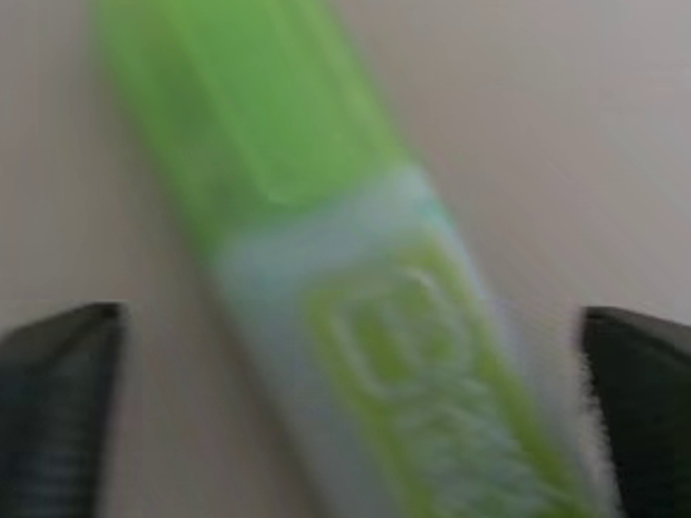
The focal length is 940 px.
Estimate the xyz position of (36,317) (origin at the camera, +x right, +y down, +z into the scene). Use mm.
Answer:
(-32, 6, 96)

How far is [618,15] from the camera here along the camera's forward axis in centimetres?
11.6

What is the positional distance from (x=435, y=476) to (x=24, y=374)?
0.038 metres

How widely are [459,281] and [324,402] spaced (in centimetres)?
1.8

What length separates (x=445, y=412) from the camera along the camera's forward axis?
0.292ft

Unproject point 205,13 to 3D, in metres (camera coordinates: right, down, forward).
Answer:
(-0.015, -0.026, 0.099)

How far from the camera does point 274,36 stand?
3.88 inches

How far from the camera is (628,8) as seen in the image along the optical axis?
0.116m

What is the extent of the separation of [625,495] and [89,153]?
0.066m

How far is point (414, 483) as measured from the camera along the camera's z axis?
87 mm

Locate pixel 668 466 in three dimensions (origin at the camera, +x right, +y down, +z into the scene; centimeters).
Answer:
(2.8, 1.8, 8.3)

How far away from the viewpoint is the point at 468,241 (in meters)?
0.106

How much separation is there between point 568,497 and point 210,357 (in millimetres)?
39

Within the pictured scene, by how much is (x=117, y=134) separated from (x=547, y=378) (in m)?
0.054

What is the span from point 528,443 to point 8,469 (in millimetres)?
47

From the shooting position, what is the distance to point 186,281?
10.1 centimetres

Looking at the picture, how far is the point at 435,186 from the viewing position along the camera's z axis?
108mm

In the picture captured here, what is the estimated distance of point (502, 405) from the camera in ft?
0.295
